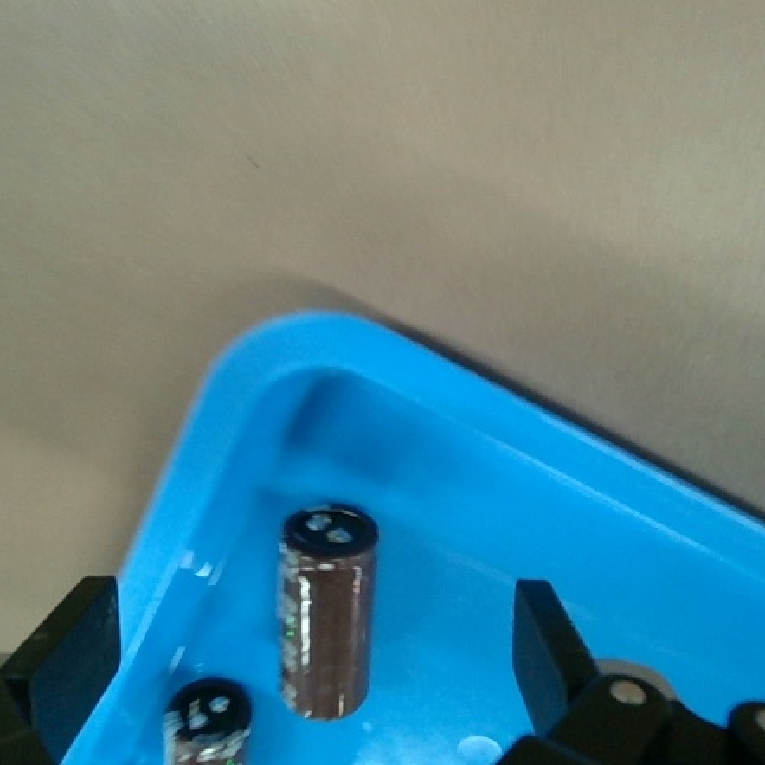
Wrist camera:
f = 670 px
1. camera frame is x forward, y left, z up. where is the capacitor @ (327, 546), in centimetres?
[19.6, 0.9, -5.4]
